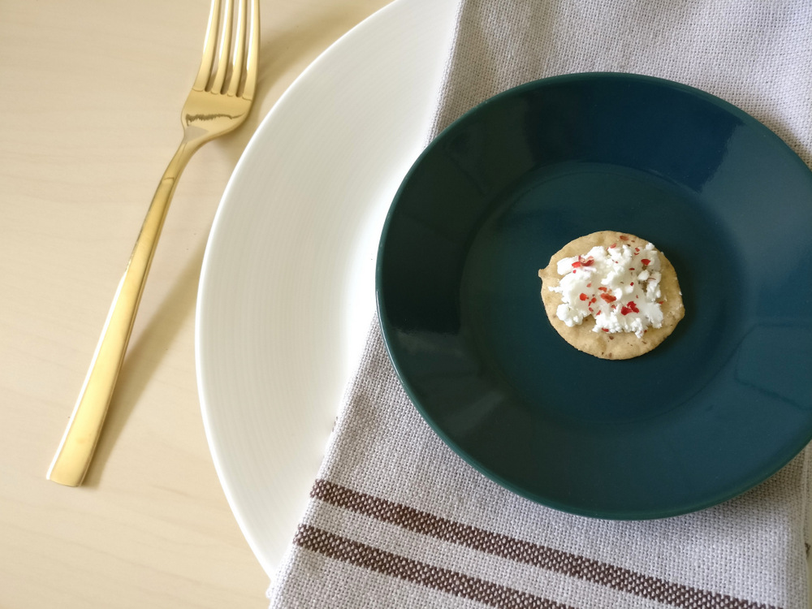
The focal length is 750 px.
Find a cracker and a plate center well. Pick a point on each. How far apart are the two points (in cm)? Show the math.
Cracker: pixel (585, 328), depth ≈ 23.9 cm
Plate center well: pixel (525, 319), depth ≈ 24.2 cm
Difference across the image ≈ 1.9 cm
Depth difference = 24.2 - 23.9 = 0.3 cm
Straight-line distance = sqrt(difference across the image^2 + depth difference^2) = sqrt(1.9^2 + 0.3^2) = 1.9 cm
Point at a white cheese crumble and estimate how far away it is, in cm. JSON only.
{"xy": [611, 289], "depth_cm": 23.8}
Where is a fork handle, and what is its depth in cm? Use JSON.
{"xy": [115, 337], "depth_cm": 26.4}
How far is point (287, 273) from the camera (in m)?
0.245
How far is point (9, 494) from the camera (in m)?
0.269
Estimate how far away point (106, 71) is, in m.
0.301
